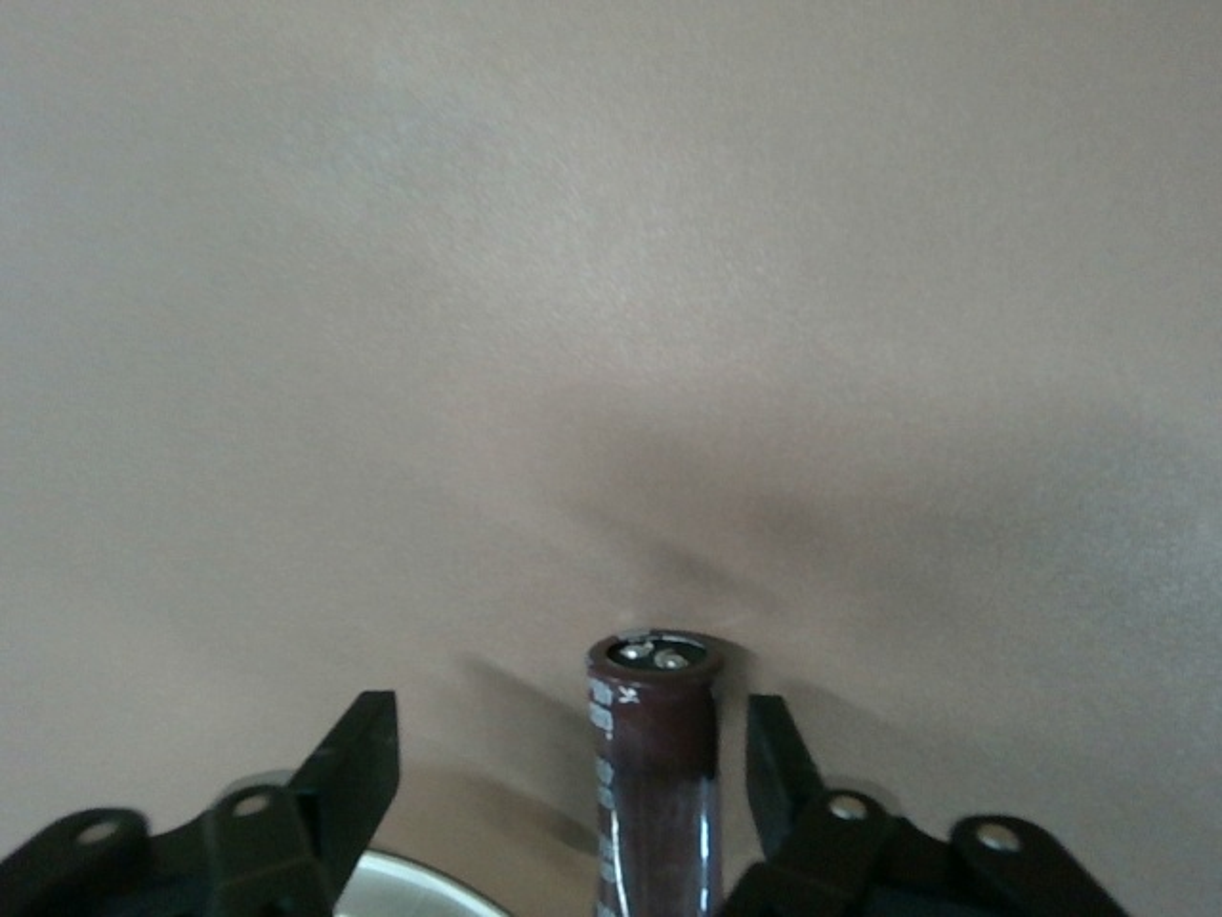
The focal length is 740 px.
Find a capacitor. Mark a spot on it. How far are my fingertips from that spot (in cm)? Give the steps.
Where the fingertips would meet: pixel (570, 746), depth ≈ 16.4 cm
Capacitor: pixel (655, 765), depth ≈ 14.7 cm
Ahead = object depth − fingertip depth = 14.7 − 16.4 = -1.7 cm
Right of the fingertips ≈ 1.8 cm
Down from the fingertips ≈ -0.3 cm
Distance = √(ahead² + right² + down²) = √((-1.7)² + 1.8² + (-0.3)²) = 2.5 cm
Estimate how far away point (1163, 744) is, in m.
0.151
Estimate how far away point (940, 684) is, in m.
0.159
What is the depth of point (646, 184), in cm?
15.9
